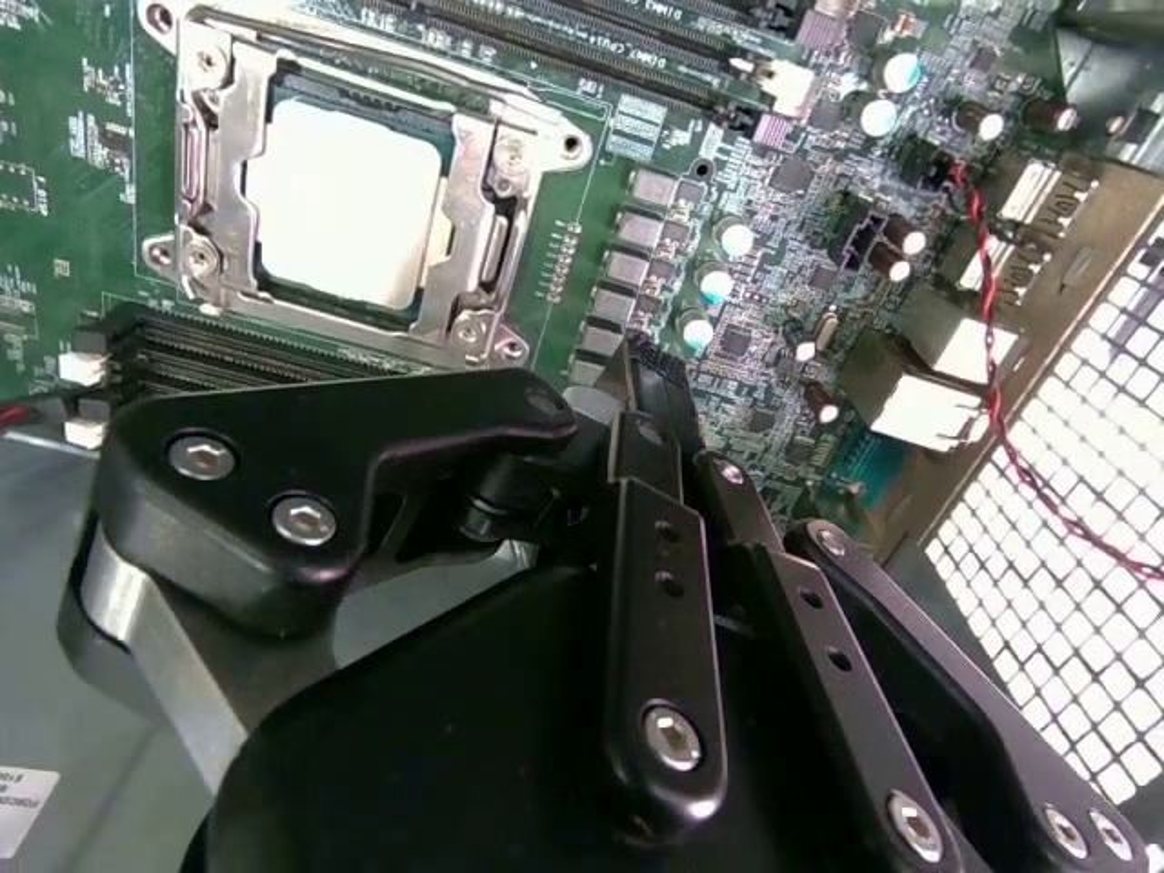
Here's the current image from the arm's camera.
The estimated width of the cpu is 44 millimeters.
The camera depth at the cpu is 169 millimeters.
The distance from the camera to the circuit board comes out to 169 millimeters.
